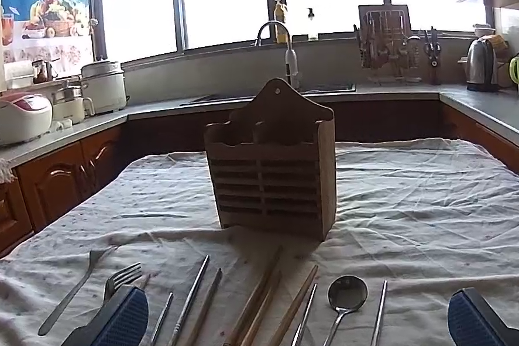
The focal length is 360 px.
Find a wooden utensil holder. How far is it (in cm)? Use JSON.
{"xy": [270, 158], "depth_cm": 40.8}
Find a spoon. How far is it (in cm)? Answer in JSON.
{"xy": [348, 290], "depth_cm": 30.6}
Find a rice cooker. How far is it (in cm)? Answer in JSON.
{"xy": [101, 79], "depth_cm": 174.4}
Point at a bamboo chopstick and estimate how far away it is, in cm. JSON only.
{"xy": [251, 307], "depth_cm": 31.0}
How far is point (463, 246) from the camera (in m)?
0.367
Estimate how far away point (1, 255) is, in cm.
85.9
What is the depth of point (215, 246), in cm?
42.3
